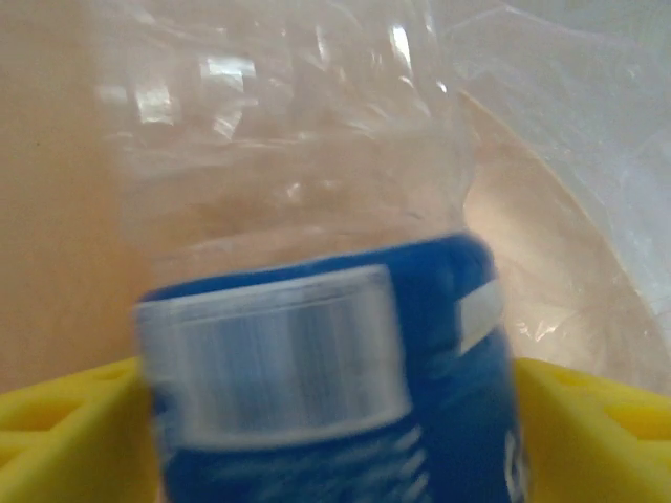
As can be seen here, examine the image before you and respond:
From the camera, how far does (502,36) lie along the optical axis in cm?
15.2

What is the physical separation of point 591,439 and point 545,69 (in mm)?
134

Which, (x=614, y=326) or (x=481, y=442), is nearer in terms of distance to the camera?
(x=481, y=442)

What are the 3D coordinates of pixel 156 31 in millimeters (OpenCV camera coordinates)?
(-63, -77, 144)

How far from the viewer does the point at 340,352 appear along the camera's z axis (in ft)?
0.20

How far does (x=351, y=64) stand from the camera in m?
0.15

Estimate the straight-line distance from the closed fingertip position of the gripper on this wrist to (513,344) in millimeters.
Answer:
119

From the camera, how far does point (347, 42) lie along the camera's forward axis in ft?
0.50

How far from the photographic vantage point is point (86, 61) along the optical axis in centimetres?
14.2

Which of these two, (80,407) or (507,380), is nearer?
(80,407)

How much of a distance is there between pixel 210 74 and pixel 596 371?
17.6 centimetres

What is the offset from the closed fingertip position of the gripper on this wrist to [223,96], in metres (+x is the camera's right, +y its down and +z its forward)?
(-0.040, -0.084, 0.051)

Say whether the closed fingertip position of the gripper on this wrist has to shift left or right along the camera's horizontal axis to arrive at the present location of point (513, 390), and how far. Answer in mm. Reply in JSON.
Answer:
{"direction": "right", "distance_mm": 39}

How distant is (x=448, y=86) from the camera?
16.6 centimetres

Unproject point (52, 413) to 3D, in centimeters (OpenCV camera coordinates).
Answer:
(-5.0, 2.9, 7.3)

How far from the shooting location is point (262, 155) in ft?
0.48

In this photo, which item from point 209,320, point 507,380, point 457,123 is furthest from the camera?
point 457,123

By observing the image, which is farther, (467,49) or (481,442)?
(467,49)

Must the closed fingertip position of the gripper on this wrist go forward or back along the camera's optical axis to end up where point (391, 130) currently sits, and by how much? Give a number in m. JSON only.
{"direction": "forward", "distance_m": 0.062}

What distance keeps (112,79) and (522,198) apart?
166 mm

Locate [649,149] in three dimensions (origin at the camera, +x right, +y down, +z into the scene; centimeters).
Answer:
(10.5, -3.3, 13.5)

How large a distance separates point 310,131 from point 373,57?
0.125 feet

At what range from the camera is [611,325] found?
0.477ft

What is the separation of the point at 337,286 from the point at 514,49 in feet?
0.46

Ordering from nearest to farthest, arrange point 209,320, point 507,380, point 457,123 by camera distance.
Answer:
1. point 209,320
2. point 507,380
3. point 457,123

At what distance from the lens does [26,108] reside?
5.47 inches

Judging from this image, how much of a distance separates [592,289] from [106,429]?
0.523 ft
